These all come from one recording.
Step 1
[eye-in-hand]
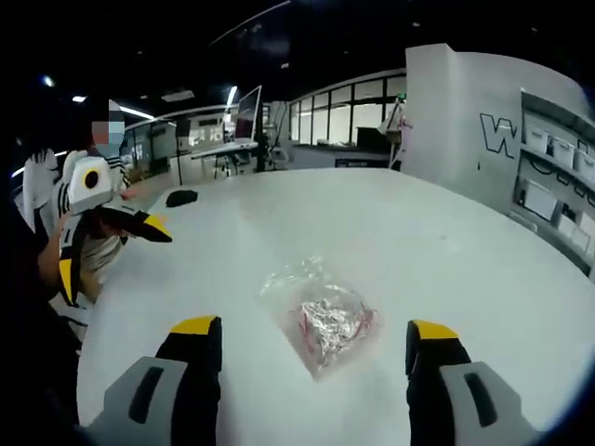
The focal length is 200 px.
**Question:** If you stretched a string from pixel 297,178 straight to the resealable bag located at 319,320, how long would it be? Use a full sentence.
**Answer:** Pixel 297,178 and the resealable bag located at 319,320 sit about 61.9 cm from each other.

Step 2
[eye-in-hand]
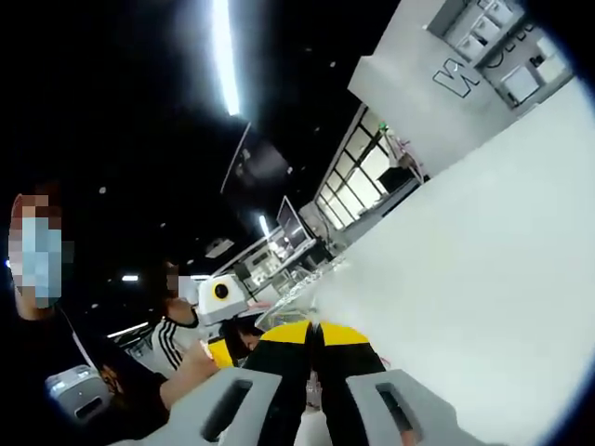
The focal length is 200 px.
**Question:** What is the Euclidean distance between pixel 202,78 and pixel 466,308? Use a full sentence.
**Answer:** The segment joining pixel 202,78 and pixel 466,308 has a length of 245.6 cm.

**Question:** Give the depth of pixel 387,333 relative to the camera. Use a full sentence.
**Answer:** Pixel 387,333 is at a depth of 15.1 cm.

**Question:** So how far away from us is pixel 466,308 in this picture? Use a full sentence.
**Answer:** The scene depth at pixel 466,308 is 9.9 cm.

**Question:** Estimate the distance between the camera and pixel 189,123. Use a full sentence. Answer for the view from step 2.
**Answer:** Pixel 189,123 has a depth from the camera of 180.0 cm.

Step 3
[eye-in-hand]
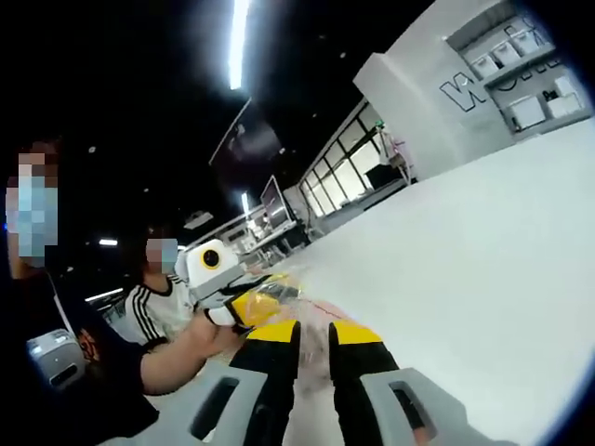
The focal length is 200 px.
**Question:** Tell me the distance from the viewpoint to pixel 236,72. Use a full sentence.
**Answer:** In camera coordinates, pixel 236,72 has a depth of 139.7 cm.

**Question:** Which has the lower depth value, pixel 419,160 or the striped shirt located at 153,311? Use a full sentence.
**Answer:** Of the two, pixel 419,160 and the striped shirt located at 153,311, the one nearest the camera is the striped shirt located at 153,311.

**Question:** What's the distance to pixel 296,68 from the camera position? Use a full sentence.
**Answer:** The estimated depth of pixel 296,68 from the camera is 199.1 cm.

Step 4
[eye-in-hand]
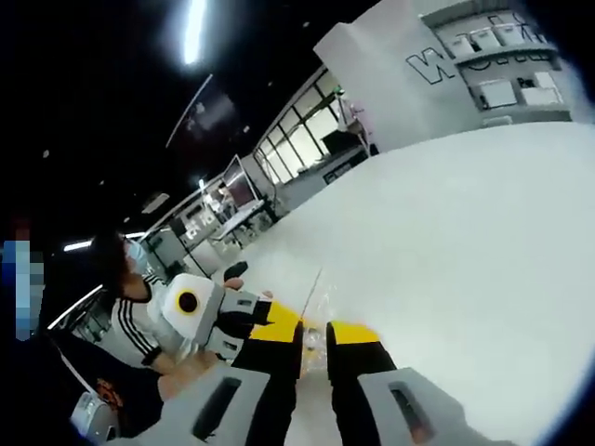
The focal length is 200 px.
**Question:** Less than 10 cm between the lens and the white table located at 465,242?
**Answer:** No

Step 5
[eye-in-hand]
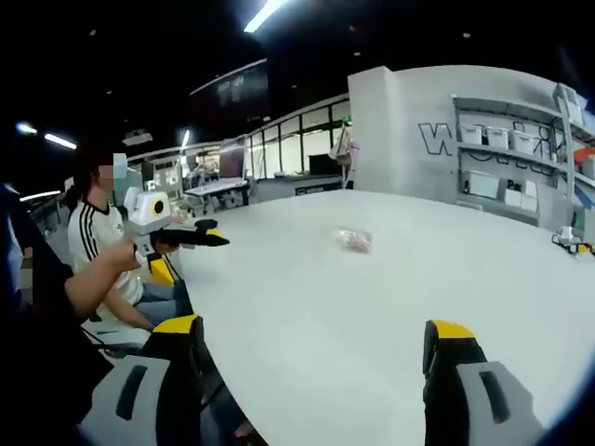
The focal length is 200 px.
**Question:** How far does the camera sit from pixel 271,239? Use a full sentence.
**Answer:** In camera coordinates, pixel 271,239 has a depth of 51.0 cm.

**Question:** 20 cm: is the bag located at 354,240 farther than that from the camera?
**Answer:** Yes

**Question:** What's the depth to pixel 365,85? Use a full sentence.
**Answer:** The image puts pixel 365,85 at a depth of 229.2 cm.

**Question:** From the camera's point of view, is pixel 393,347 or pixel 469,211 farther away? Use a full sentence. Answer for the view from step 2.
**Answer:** Between pixel 393,347 and pixel 469,211, the one that lies farther from the camera is pixel 469,211.

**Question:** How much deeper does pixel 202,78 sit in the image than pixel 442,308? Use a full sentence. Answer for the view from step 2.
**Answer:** Seen from the camera, pixel 202,78 lies further off than pixel 442,308 by about 126.8 cm.

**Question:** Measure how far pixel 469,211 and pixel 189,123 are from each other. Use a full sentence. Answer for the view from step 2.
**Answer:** Measured in 3D, the distance from pixel 469,211 to pixel 189,123 is 263.5 cm.

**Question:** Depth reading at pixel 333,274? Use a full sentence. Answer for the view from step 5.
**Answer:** Along the camera's viewing axis, pixel 333,274 is 32.0 cm out.

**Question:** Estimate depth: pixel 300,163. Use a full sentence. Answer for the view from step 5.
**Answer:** The distance between the lens and pixel 300,163 is 459.5 cm.

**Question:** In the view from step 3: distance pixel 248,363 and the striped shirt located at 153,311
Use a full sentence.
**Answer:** The striped shirt located at 153,311 lies at a distance from pixel 248,363 of about 70.4 cm.

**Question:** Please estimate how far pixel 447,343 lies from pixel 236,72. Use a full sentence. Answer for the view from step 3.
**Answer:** Between pixel 447,343 and pixel 236,72, the distance is 225.4 cm.

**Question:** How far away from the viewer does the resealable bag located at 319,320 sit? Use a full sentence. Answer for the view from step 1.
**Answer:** The resealable bag located at 319,320 lies at roughly 16.7 cm from the camera.

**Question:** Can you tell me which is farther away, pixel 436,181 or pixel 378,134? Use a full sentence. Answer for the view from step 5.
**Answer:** Of the two, pixel 436,181 and pixel 378,134, the farther is pixel 378,134.

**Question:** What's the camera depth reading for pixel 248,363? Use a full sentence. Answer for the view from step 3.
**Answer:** Measured from the camera, pixel 248,363 is 6.1 cm away.

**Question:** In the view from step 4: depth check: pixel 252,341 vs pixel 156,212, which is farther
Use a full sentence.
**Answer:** Of the pair pixel 252,341 and pixel 156,212, the one farther out is pixel 156,212.

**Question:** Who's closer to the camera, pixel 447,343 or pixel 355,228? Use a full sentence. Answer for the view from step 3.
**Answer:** Of pixel 355,228 and pixel 447,343, the one nearer the lens is pixel 447,343.

